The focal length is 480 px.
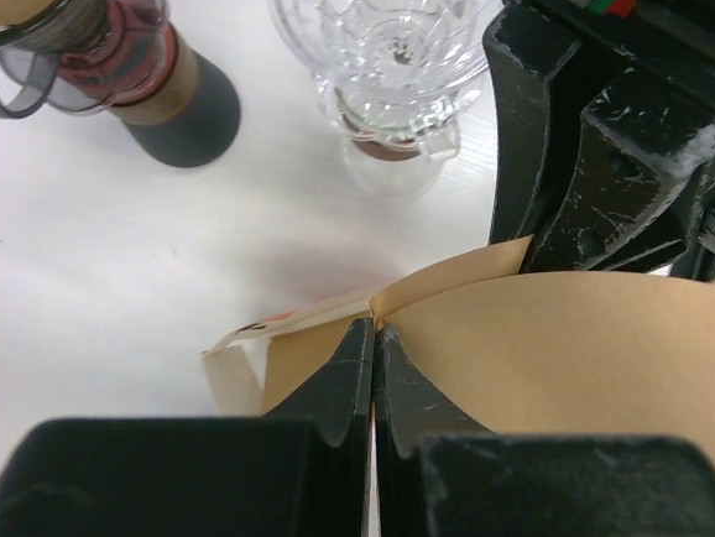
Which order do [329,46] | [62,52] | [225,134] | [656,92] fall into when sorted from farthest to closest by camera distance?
[225,134], [62,52], [329,46], [656,92]

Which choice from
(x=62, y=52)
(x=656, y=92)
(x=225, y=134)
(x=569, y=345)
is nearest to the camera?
(x=656, y=92)

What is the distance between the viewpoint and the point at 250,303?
395mm

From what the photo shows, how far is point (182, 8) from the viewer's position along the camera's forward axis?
41.6cm

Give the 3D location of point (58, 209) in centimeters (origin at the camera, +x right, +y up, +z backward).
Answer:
(-25.2, 4.9, -41.0)

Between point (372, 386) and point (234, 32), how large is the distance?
40.1cm

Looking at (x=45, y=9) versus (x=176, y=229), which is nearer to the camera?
(x=45, y=9)

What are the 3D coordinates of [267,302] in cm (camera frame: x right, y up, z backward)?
(-7.3, -2.8, -39.4)

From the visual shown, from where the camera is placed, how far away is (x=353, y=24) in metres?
0.202

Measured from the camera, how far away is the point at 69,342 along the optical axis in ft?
1.317

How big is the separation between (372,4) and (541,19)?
15.7 cm

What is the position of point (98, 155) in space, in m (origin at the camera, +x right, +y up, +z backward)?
(-0.219, 0.095, -0.411)

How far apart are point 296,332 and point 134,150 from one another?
8.29 inches

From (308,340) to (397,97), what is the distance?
200 millimetres

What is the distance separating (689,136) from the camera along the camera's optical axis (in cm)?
7.9

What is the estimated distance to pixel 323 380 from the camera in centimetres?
9.7

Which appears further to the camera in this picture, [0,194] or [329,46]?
[0,194]

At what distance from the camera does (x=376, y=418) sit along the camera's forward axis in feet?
0.267

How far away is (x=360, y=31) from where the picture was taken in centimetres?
20.4

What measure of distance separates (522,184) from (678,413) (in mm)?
71

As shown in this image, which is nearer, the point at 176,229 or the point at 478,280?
the point at 478,280

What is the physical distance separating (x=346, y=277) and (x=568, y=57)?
0.307 meters

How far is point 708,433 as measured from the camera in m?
0.115
